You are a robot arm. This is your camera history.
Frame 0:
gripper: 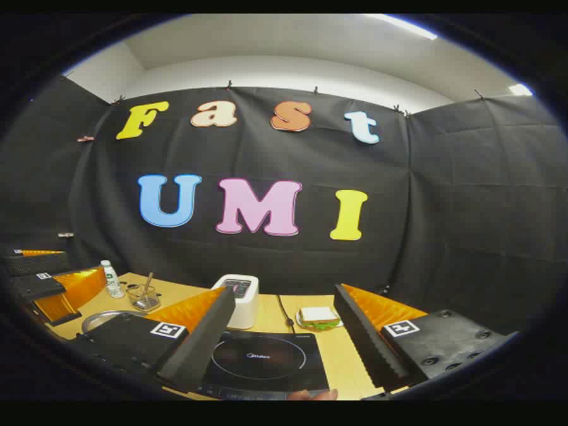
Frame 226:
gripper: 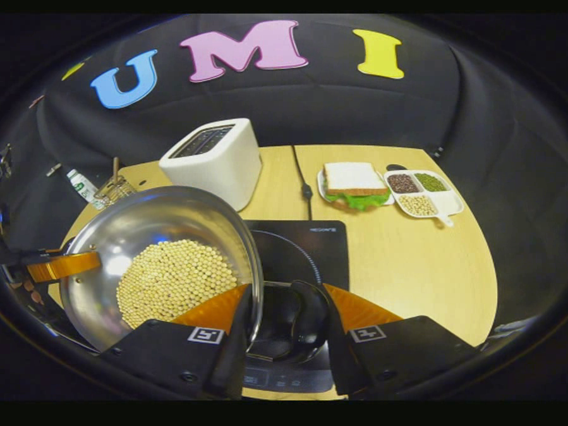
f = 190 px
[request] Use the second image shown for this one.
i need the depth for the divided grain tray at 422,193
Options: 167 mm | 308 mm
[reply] 308 mm
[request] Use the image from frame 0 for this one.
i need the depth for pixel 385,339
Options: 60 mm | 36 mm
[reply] 60 mm
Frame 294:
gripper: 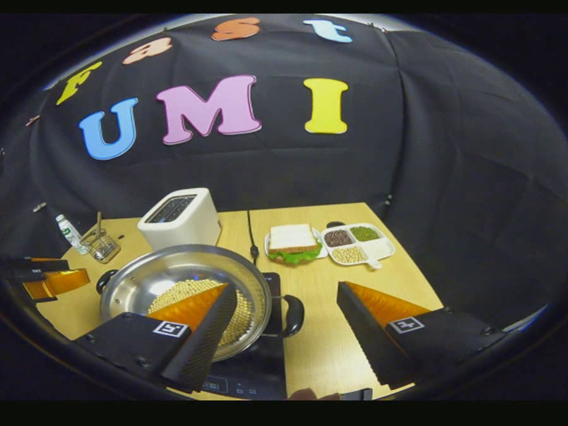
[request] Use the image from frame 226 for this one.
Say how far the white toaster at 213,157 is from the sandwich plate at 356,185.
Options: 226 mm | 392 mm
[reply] 226 mm
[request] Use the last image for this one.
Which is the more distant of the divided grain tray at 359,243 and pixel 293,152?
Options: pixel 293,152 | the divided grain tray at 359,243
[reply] pixel 293,152
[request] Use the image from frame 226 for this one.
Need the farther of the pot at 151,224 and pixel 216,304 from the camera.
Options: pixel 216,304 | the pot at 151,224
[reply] the pot at 151,224
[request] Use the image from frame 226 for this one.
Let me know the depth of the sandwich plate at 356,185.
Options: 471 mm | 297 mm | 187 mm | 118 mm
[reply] 297 mm
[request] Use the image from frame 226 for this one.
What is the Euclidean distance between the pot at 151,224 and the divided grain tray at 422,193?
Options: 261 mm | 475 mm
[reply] 475 mm
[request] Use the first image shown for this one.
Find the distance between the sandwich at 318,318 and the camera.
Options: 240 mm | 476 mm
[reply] 476 mm
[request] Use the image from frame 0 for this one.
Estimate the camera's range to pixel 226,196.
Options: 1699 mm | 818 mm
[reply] 818 mm
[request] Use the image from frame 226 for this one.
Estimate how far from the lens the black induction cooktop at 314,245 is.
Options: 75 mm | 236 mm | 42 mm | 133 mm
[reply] 236 mm
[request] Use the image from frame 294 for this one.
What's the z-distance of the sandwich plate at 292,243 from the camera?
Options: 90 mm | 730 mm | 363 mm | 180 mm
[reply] 363 mm
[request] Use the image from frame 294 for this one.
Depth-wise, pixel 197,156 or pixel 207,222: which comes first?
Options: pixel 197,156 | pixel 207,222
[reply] pixel 207,222
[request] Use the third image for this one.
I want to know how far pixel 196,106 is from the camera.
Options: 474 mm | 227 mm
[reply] 474 mm
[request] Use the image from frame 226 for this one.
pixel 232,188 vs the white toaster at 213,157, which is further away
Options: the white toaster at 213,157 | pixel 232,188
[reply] pixel 232,188
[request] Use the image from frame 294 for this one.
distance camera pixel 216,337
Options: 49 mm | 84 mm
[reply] 84 mm
